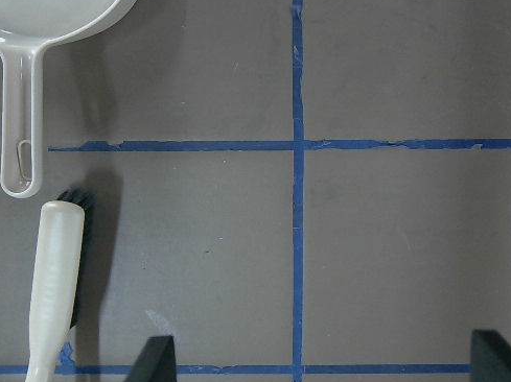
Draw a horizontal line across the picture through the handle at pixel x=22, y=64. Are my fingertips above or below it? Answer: below
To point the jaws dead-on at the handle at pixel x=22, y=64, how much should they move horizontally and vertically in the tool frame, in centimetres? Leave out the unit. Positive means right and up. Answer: (-23.0, 11.8)
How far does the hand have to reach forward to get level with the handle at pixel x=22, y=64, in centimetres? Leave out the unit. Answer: 25.8
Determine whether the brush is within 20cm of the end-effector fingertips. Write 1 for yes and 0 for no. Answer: 0
